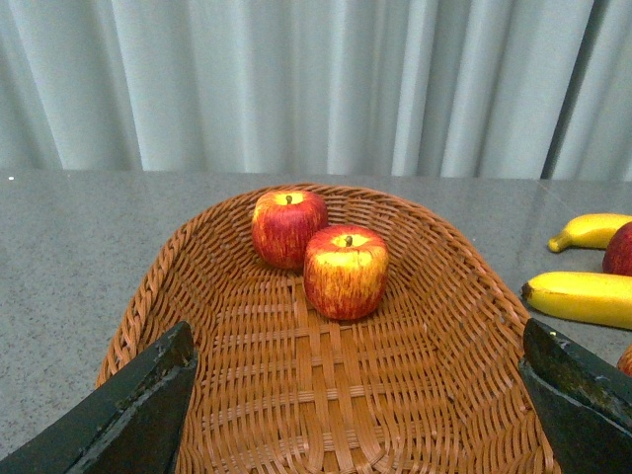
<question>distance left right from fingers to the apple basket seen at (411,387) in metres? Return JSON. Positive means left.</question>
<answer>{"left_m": -0.054}</answer>
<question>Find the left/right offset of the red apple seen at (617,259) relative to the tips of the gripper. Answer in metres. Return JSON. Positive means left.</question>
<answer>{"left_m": -0.268}</answer>
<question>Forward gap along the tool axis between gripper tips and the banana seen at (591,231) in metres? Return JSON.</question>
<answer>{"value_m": 0.300}</answer>
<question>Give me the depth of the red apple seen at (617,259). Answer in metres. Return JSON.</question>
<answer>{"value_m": 0.357}</answer>
